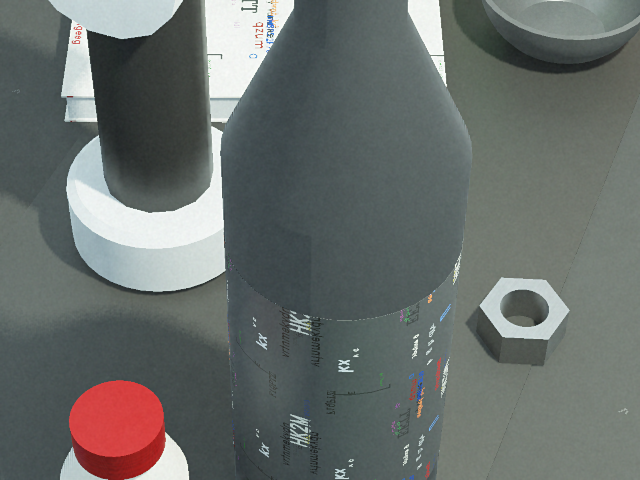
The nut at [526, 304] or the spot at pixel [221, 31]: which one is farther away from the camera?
spot at pixel [221, 31]
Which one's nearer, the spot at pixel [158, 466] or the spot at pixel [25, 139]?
spot at pixel [158, 466]
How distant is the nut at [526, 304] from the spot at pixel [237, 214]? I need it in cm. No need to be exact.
23
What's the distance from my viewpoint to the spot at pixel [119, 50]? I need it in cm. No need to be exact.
62
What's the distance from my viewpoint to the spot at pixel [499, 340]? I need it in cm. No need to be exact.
67
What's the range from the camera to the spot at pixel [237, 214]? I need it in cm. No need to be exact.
49
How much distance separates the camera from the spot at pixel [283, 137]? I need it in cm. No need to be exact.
46
